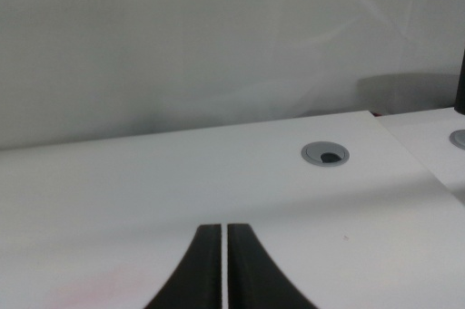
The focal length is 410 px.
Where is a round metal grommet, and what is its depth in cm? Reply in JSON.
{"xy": [321, 153], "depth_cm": 51.8}
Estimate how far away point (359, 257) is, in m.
0.37
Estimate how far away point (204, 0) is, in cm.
52.6
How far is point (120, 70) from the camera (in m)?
0.55
